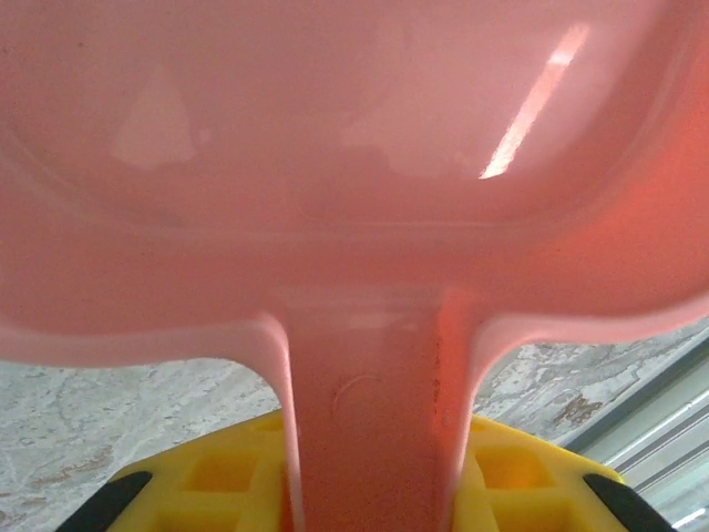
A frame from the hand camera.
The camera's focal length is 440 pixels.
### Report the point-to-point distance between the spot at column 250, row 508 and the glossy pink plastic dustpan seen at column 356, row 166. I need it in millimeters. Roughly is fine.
60

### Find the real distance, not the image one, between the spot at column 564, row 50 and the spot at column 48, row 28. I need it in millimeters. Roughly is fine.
91

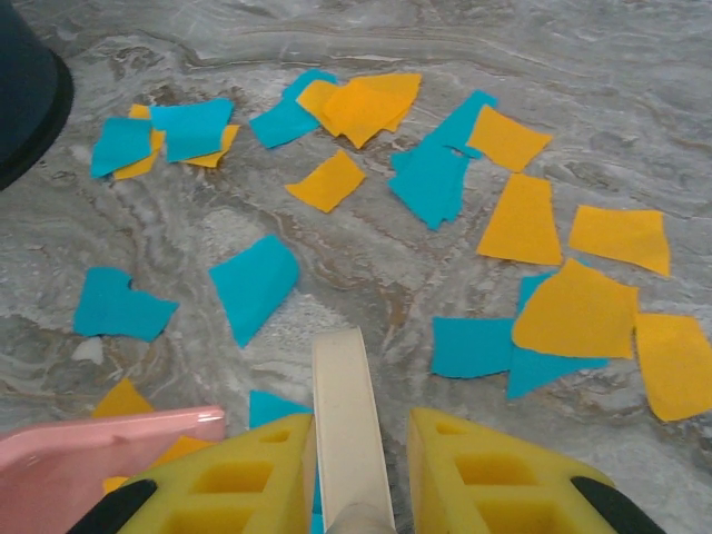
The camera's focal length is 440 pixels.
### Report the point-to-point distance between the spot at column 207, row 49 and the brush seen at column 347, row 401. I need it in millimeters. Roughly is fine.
393

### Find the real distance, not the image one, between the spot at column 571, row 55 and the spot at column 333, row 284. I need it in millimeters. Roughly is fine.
298

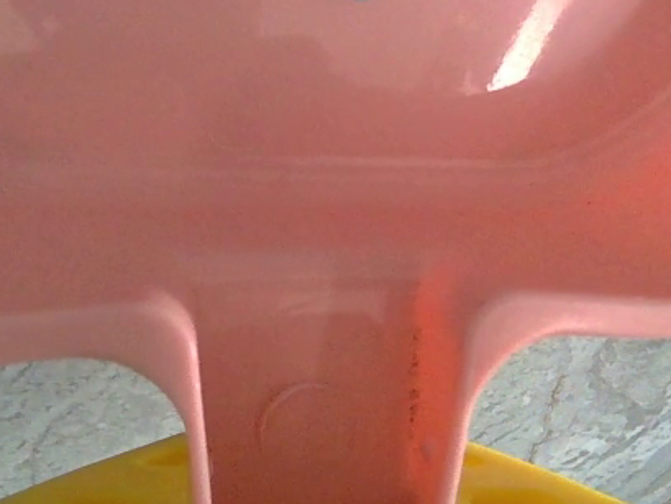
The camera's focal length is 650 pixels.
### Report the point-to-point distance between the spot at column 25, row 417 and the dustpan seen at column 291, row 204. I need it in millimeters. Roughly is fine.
71

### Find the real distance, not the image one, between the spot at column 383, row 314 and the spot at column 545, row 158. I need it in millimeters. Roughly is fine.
39

